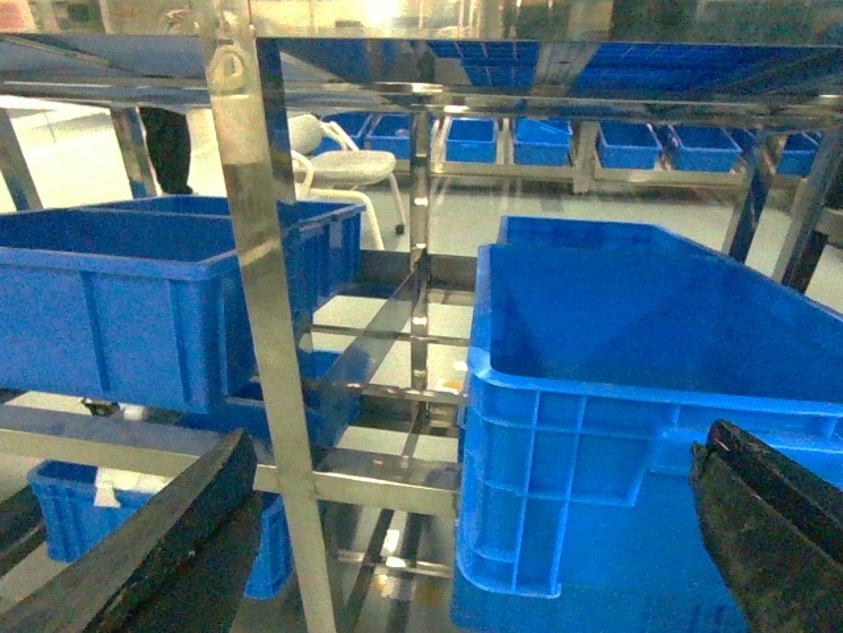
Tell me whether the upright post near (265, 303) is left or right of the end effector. Left, I think.
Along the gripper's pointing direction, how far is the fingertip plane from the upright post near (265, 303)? 290 millimeters more.
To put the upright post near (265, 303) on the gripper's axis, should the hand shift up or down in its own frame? It's down in the gripper's frame.
